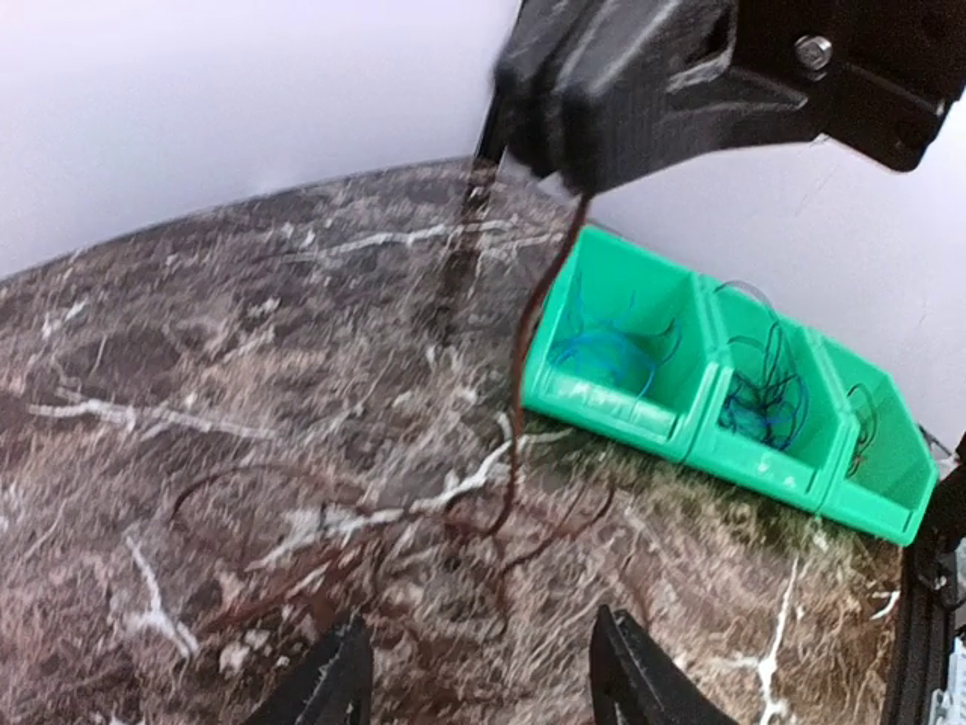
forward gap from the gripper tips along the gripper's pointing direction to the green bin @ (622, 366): 32.1 cm.
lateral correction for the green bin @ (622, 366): Right.
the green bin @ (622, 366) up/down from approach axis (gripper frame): Down by 8.4 cm.
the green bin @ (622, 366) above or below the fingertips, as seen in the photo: Above.
